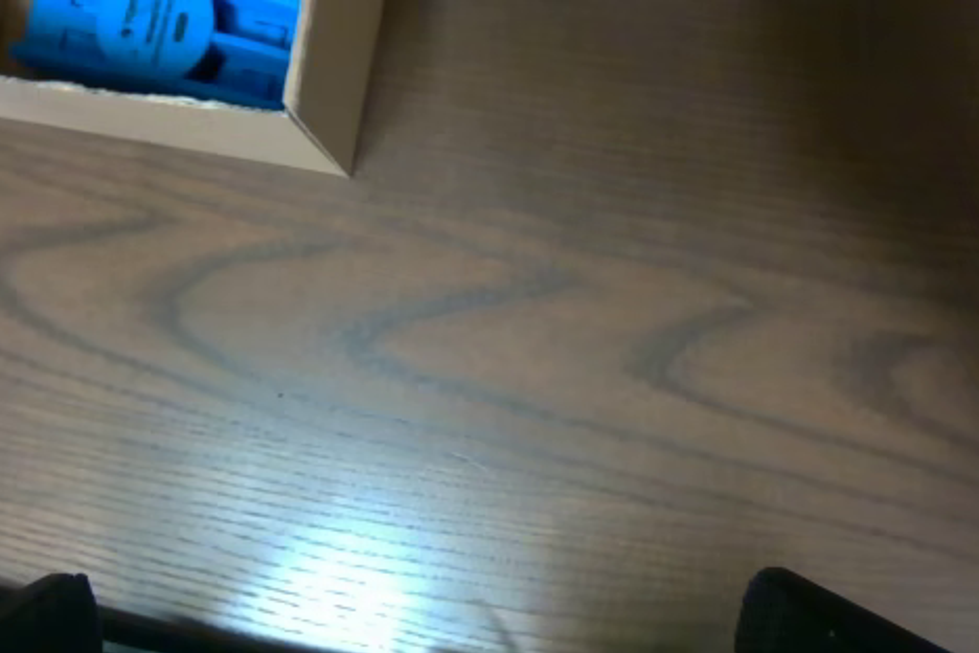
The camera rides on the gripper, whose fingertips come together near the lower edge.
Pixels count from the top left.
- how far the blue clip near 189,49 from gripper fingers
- The straight-line distance between the gripper tips and the blue clip near 189,49 is 28.4 cm.
